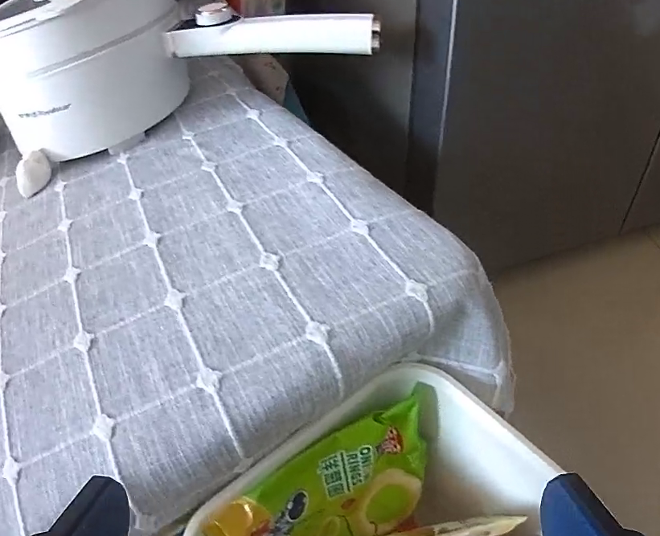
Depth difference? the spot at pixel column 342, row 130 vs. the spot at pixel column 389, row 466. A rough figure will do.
It's 44 cm farther away.
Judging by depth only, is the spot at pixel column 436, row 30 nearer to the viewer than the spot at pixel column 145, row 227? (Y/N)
N
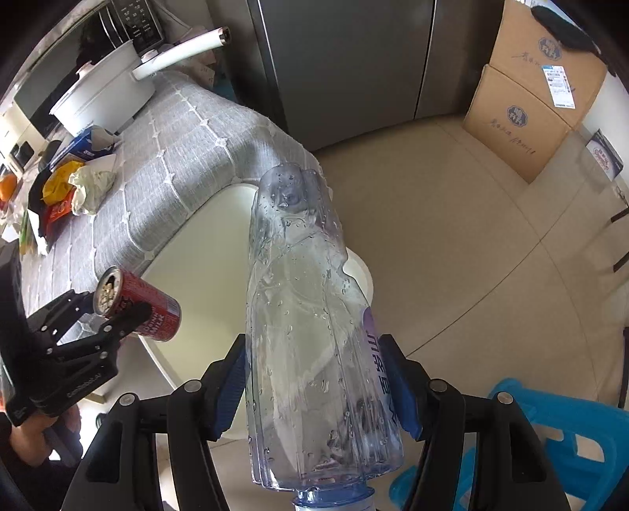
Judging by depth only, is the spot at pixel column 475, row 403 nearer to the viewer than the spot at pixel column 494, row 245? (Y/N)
Y
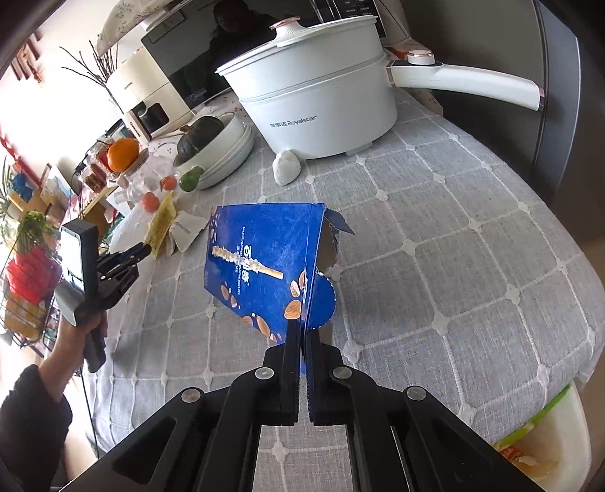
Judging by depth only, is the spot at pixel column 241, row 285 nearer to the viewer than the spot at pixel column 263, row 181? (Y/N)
Y
